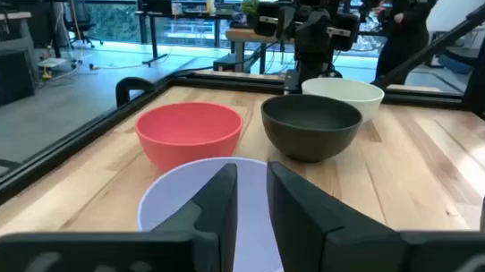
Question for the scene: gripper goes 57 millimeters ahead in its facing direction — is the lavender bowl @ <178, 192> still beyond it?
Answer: Yes.
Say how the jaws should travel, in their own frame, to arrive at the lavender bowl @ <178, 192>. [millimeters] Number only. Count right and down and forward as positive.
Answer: [-54, 101, 142]
